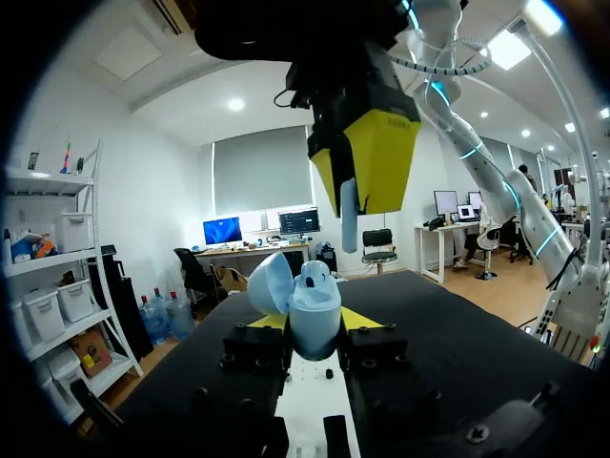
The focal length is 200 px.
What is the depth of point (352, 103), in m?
0.064
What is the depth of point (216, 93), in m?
1.594
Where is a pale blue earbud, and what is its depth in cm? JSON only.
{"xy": [350, 218], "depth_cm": 8.3}
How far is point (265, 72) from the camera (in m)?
1.444
